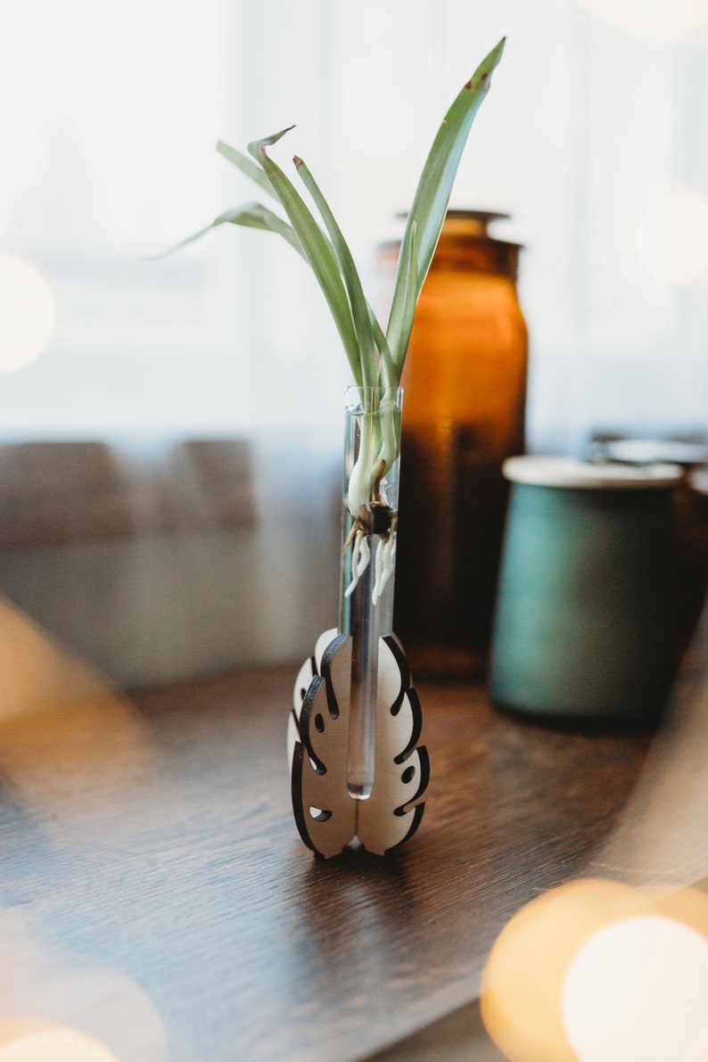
depth reading for the test tube vase at (362,665) - 50 centimeters
far object the wooden stand at (330,752) vs the ceramic cup lid at (587,473) - the ceramic cup lid
camera range to the teal ceramic cup at (585,593) - 62 centimeters
the spot at pixel (1,91) vs the amber glass jar at (458,443) nearer camera - the spot at pixel (1,91)
the ceramic cup lid at (587,473) / the wooden stand at (330,752) distance - 20 centimeters
more distant: the spot at pixel (18,40) or the spot at pixel (587,119) - the spot at pixel (587,119)
camera depth of the spot at pixel (515,100) - 77 centimeters
measured distance the amber glass jar at (458,443) to the spot at pixel (587,119) - 24 centimeters
